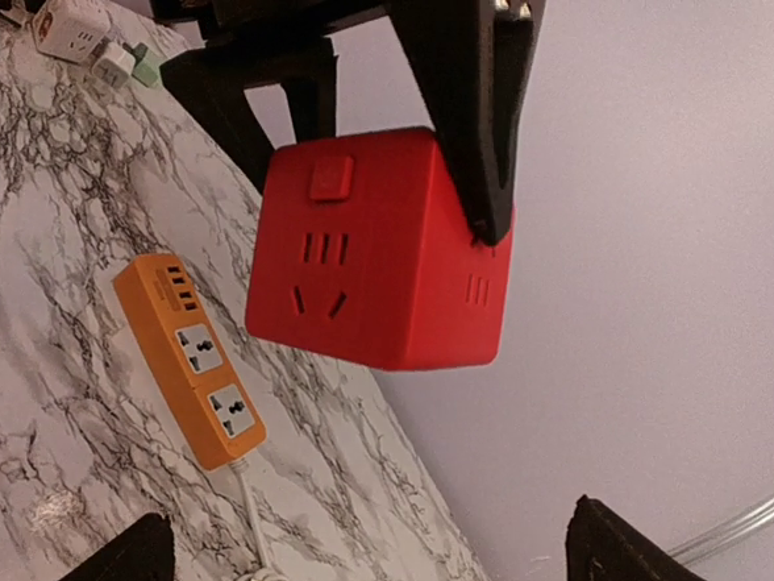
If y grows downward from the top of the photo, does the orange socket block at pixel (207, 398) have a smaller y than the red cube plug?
no
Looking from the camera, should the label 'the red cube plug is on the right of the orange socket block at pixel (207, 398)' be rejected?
no
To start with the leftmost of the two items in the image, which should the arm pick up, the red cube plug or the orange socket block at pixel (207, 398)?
the orange socket block
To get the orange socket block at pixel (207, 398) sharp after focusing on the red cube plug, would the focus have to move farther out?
yes
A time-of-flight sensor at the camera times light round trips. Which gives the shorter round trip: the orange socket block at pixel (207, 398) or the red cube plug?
the red cube plug
